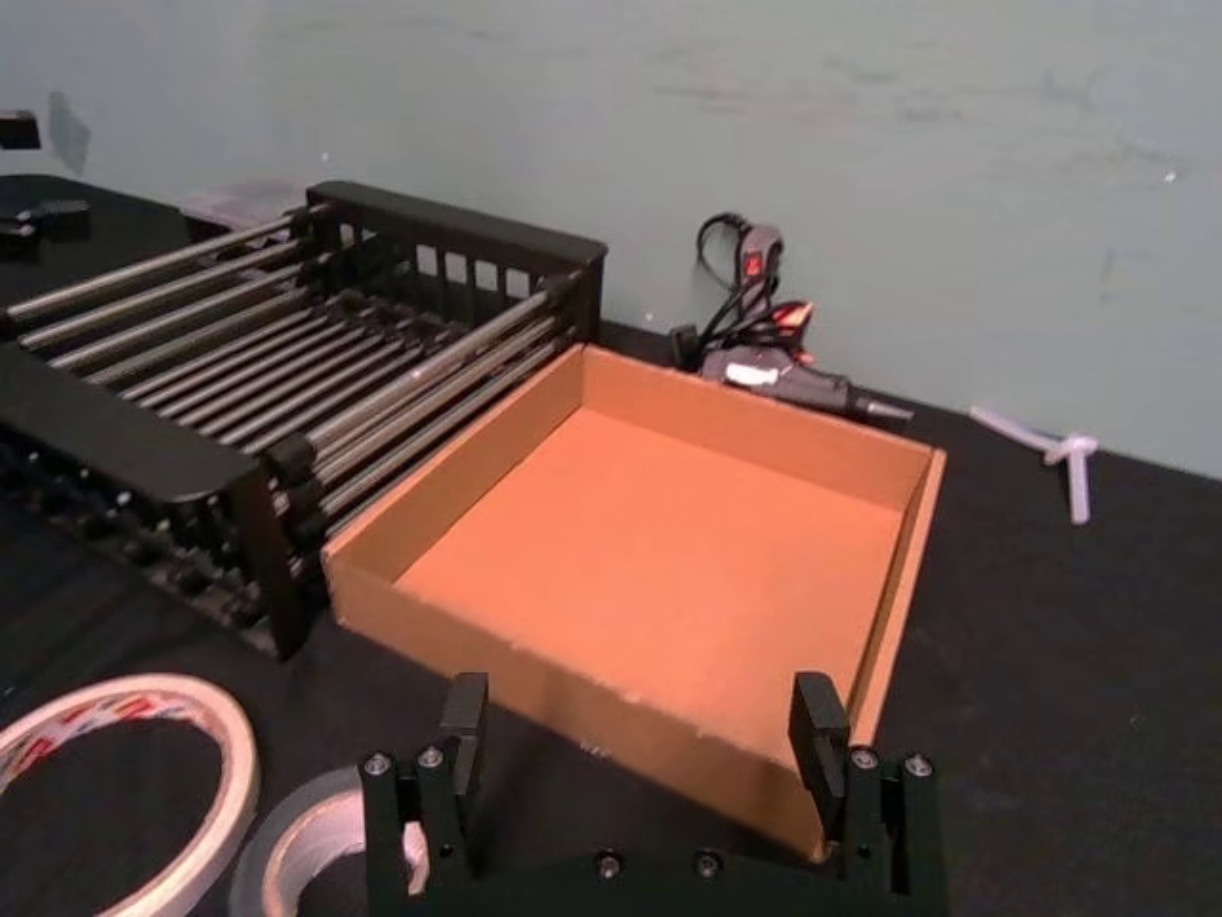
- Judging by the image, how wide do you think the brown box is?
- 20.2 centimetres
- Depth to the brown box, please.
- 34.9 centimetres
- Find the distance between the white tape at pixel <184, 698> and the camera.
- 25.9 centimetres
